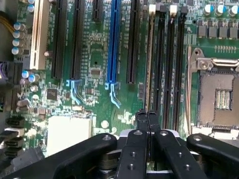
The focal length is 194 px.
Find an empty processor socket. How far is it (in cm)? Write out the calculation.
Location: (225, 93)
Endpoints: (221, 128), (225, 72)
Size in pixels = √((225 − 221)² + (128 − 72)²) = 56 px
True size ≈ 5.8 cm
Distance from the camera = focal length × true size / size in pixels = 194 × 5.8 / 56 = 20.1 cm
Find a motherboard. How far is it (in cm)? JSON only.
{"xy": [92, 51], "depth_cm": 21.3}
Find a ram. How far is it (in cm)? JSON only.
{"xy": [149, 59], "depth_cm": 20.4}
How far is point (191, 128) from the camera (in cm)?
19.8
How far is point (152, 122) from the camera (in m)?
0.135
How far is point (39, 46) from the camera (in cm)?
20.3
